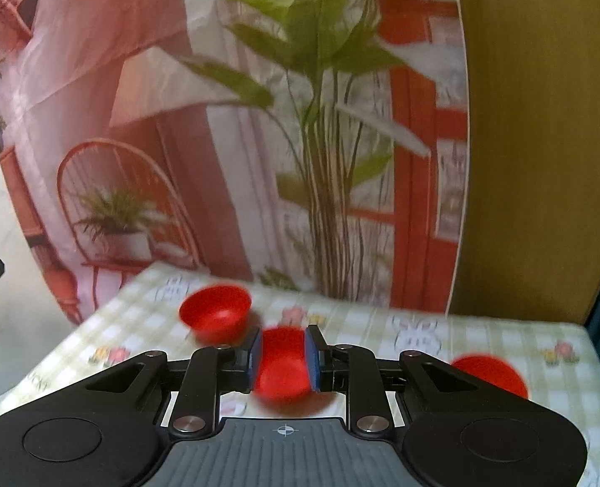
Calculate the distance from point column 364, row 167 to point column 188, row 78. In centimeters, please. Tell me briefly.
Roughly 32.1 centimetres.

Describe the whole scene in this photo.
A black and grey gripper reaches over a table covered with a pale checked cloth printed with rabbits and flowers, where three red bowls sit. Behind the table hangs a printed backdrop showing a tall leafy plant, a chair with a potted fern and red woodwork. A plain yellowish-brown panel stands to the right of it.

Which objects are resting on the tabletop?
Three red bowls are resting on the cloth-covered tabletop.

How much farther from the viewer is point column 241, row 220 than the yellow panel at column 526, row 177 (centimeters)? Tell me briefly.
by 21.2 centimetres

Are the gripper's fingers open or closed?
The gripper's fingers are open, with a gap between them.

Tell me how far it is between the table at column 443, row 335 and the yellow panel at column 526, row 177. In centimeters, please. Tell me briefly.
Somewhere around 28.2 centimetres.

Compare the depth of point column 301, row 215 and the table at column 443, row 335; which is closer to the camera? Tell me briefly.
The nearer one is the table at column 443, row 335.

